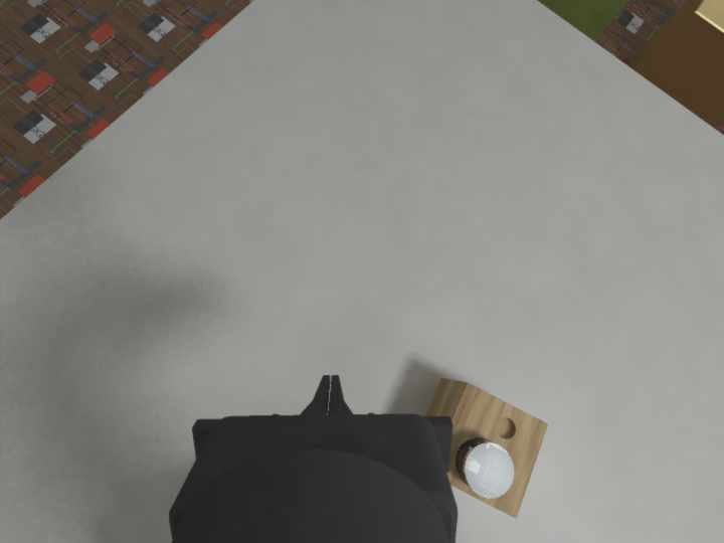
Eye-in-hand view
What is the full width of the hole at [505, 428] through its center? 0.02 metres.
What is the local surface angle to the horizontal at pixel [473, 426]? 0 deg.
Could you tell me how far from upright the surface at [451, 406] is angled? 1 deg.
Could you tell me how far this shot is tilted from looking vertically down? 14 deg.
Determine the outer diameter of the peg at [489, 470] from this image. 0.04 metres.
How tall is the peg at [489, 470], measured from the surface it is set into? 0.02 metres.
